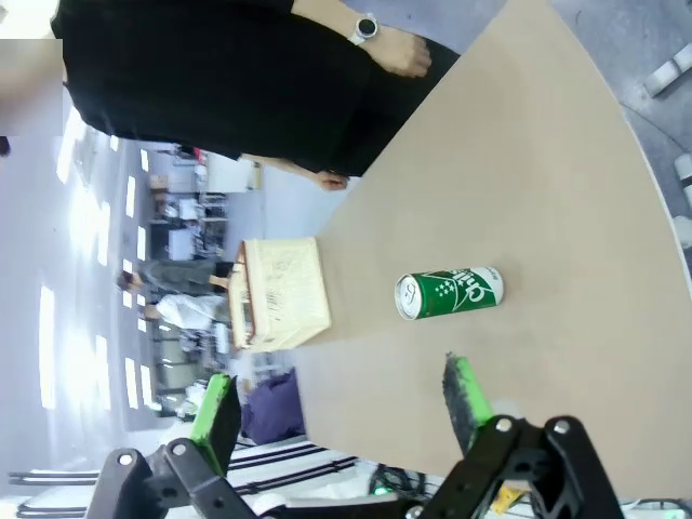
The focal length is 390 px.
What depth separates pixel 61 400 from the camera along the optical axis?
2681 mm

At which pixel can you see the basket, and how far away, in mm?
[287, 283], 992 mm

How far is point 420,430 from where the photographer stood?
25.42 inches

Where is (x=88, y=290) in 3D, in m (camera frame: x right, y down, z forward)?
(-3.103, 0.292, 3.947)

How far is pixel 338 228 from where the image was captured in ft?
3.060

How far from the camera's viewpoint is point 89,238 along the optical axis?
413.3cm

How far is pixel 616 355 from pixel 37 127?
402.5 centimetres

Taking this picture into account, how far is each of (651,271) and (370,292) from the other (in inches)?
22.41

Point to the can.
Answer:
[449, 293]

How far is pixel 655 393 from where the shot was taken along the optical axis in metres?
0.277

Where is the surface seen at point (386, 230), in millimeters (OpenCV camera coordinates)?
(78, -67, 735)

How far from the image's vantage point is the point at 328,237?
3.280 feet

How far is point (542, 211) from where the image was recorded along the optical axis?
0.415m

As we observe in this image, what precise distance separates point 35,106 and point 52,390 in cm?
253.5

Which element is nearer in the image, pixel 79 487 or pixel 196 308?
pixel 79 487

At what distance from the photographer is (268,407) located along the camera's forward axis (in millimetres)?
2125

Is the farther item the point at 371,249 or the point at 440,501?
the point at 371,249

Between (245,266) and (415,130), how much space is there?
55.2 cm

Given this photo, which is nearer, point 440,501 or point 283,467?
point 440,501
